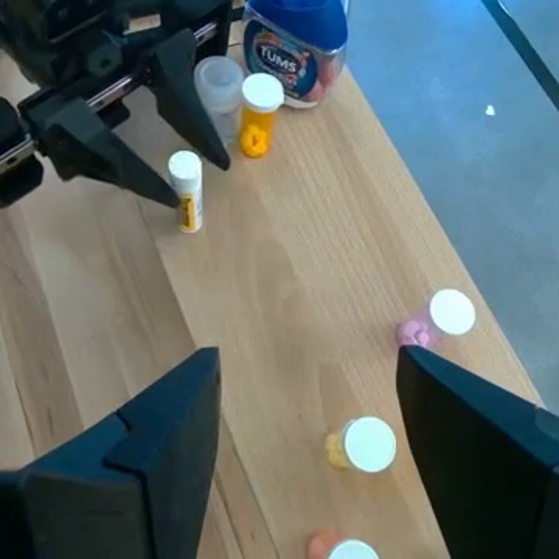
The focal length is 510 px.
Gripper pointing at the pale translucent cap at pixel column 451, row 308 with under 5 centimetres of offset from its axis? Answer in JSON. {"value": false}
Q: in the gripper's own frame, how should the end effector translate to align with the white bottle at pixel column 185, row 162? Report lengths in centimetres. Answer in JSON. Count right and down as positive. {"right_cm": -5.8, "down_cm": -1.9}
How far is the blue-topped bottle at pixel column 295, row 41 from the end of the gripper fingers? Report lengths in centimetres. Answer in JSON. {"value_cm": 28.1}
Give the along-axis distance from the fingertip plane to the pale translucent cap at pixel column 451, row 308. Report lengths in centimetres. Answer in JSON. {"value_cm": 16.0}
Measured only along the gripper's pointing direction, how far away from the fingertips is the white bottle at pixel column 185, row 162? Report lengths in centimetres. Answer in JSON. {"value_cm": 19.1}
